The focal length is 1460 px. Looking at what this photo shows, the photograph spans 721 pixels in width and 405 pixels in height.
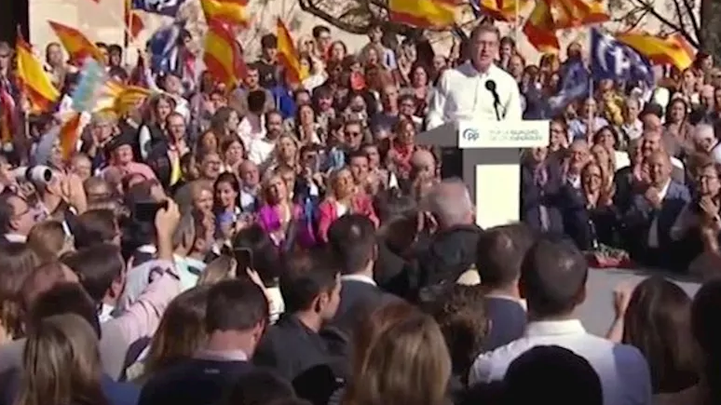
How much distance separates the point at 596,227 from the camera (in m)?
14.9

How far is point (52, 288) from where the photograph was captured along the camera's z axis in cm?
558

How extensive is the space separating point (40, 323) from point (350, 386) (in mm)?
1051

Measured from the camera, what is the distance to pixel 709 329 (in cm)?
451

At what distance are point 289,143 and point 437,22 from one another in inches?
258

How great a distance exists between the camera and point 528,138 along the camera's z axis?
11396 mm

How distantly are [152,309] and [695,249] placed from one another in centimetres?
731

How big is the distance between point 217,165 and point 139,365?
19.0 feet

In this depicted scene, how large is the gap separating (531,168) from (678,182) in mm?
1768

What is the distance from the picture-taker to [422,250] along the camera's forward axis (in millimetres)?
7689

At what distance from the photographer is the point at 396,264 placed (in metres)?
8.01

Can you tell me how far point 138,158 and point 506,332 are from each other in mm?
9546

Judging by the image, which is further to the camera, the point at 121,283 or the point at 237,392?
the point at 121,283

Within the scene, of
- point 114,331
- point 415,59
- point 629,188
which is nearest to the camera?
point 114,331

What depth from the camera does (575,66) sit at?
1808cm

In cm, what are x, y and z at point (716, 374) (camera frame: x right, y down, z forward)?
(109, 53, 448)

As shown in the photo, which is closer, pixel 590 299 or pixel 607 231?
pixel 590 299

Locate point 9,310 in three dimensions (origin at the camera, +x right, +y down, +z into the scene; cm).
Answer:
(-142, 44, 597)

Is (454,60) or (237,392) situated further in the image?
(454,60)

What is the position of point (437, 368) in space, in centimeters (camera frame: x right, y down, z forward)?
(23, 50, 443)

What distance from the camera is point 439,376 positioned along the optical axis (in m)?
4.43

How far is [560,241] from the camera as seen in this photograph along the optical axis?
17.2ft

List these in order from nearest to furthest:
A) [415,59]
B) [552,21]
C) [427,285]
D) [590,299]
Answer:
[427,285] < [590,299] < [552,21] < [415,59]
